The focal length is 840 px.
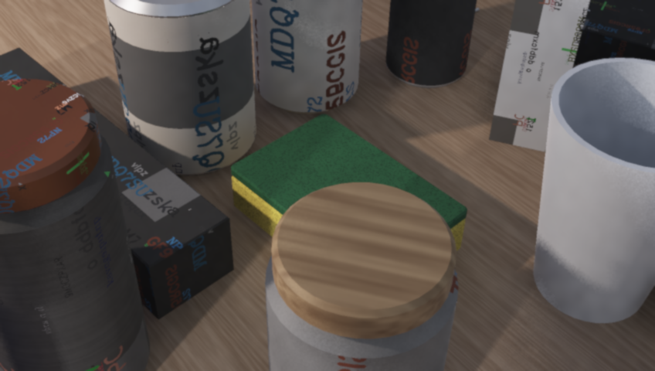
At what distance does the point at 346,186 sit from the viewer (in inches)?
12.52

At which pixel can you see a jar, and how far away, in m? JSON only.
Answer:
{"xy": [361, 283], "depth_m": 0.283}

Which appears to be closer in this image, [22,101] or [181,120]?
[22,101]

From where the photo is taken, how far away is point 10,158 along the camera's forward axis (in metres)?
0.278

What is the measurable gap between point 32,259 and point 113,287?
1.65 inches

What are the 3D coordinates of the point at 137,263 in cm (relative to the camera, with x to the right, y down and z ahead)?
(-8.6, 3.5, 38.5)

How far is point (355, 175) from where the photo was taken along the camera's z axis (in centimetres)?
43.7

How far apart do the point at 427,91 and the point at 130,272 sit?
0.264 meters

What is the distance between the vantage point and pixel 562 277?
395 millimetres

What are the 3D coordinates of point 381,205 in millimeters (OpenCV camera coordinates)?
(20, 7, 311)

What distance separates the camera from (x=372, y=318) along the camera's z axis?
0.275 metres

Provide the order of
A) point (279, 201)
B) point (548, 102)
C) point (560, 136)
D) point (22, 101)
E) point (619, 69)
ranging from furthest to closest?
1. point (548, 102)
2. point (279, 201)
3. point (619, 69)
4. point (560, 136)
5. point (22, 101)

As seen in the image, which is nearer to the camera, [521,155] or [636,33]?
[521,155]

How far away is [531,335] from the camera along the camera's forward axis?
400mm

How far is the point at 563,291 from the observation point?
400mm

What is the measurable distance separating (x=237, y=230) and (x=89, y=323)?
13.4cm

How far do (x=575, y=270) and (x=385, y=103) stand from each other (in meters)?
0.188

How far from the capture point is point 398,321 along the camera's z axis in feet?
0.915
